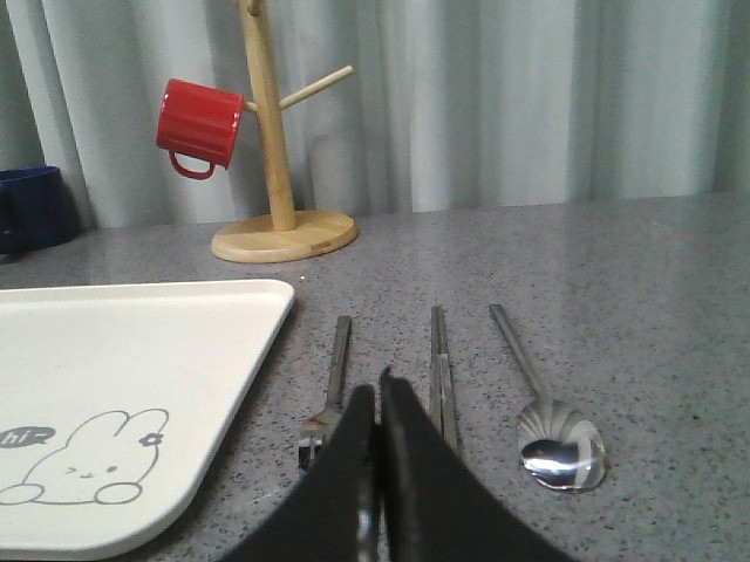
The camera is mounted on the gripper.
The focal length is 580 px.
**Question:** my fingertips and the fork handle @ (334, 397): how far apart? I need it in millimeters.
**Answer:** About 202 mm straight-line.

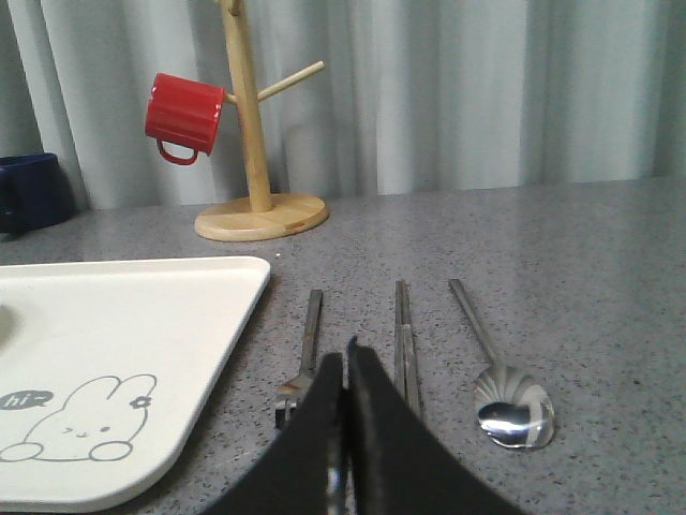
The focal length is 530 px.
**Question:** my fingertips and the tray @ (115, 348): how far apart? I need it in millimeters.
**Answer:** About 282 mm straight-line.

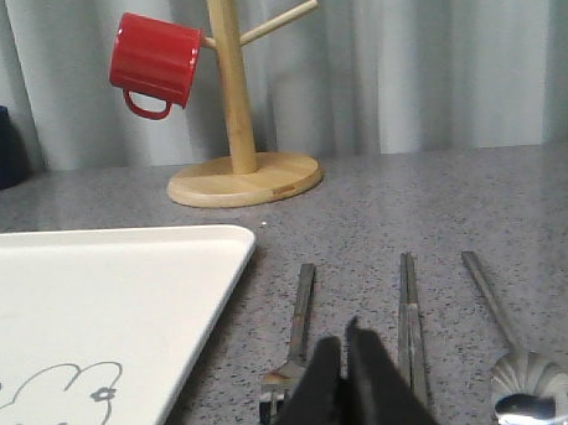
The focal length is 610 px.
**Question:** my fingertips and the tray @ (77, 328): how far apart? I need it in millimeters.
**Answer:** About 283 mm straight-line.

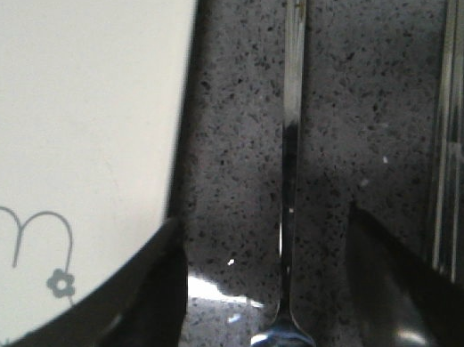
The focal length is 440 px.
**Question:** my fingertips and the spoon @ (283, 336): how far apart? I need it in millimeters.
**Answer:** About 68 mm straight-line.

